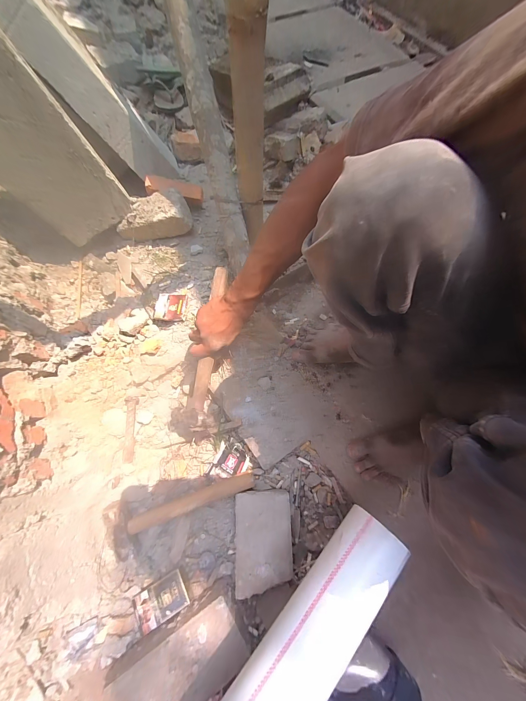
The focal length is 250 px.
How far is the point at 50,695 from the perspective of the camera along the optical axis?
400 mm

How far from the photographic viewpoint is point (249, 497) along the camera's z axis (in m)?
0.495

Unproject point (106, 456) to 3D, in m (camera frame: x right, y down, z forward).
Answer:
(-0.332, 0.225, 0.540)

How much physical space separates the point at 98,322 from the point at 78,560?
0.496 meters

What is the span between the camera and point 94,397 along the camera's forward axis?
0.577 m

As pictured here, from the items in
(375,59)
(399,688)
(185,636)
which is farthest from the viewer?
(375,59)

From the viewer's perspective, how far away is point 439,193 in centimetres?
16.2

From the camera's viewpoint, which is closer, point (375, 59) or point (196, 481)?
point (196, 481)

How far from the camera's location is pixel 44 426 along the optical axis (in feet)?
1.632

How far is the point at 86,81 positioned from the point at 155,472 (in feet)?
2.957

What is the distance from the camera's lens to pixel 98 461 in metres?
0.530

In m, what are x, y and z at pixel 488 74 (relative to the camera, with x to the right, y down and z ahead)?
(0.143, -0.175, 0.161)

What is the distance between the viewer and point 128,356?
619 millimetres

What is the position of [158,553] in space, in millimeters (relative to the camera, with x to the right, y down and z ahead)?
(-203, 392, 491)

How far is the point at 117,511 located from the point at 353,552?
406 mm

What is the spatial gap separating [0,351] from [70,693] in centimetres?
58.5

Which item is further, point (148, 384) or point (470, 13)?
point (470, 13)

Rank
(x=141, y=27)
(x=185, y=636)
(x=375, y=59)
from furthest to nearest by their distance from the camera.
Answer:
1. (x=141, y=27)
2. (x=375, y=59)
3. (x=185, y=636)

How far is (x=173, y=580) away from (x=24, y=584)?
22.3cm

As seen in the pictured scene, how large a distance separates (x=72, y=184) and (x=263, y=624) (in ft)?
3.246

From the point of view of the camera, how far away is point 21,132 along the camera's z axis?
489 millimetres

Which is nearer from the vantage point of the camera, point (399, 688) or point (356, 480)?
point (399, 688)

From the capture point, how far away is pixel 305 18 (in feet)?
3.678
